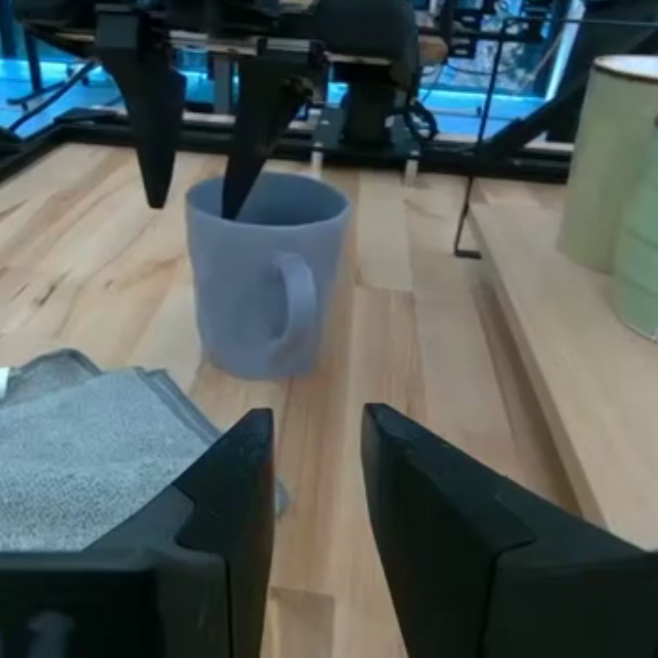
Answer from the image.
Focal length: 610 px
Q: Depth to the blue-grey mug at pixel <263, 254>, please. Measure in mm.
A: 298 millimetres
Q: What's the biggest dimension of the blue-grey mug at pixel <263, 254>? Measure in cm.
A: 11.9 centimetres
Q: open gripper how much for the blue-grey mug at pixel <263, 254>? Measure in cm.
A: 7.6 centimetres
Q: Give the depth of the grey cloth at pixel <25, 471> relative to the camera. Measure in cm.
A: 25.0 centimetres
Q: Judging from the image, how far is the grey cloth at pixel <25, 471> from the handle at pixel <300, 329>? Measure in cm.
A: 14.6 centimetres
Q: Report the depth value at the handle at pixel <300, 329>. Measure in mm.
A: 313 millimetres
